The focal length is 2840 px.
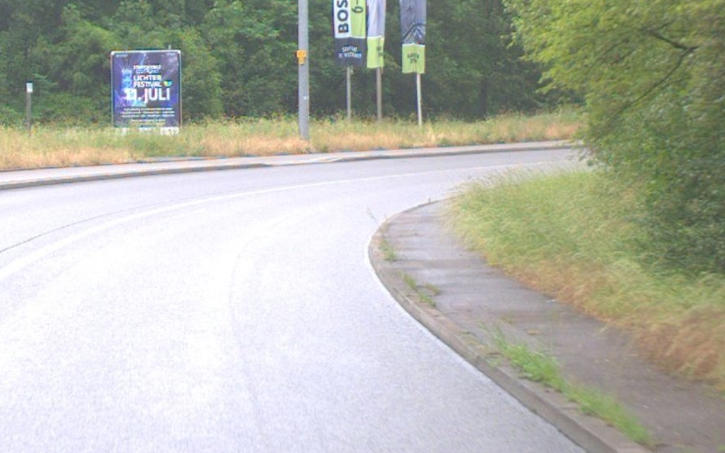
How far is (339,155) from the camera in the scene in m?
74.4

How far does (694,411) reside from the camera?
1567 centimetres

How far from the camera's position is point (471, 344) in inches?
868

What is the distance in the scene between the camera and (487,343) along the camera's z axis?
68.4 feet

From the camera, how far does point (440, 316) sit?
24.8 metres

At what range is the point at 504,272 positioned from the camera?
3024cm

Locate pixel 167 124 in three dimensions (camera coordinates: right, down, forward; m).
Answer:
(-5.32, -2.76, 77.60)

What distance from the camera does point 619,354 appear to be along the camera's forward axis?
19.7 metres

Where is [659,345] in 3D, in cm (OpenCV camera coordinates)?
(202, 81, 1948)

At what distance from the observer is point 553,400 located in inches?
660

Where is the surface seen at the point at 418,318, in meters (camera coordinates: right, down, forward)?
(0.48, 0.80, 24.74)

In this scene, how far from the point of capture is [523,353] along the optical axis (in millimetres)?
19582

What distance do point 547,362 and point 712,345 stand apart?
42.6 inches
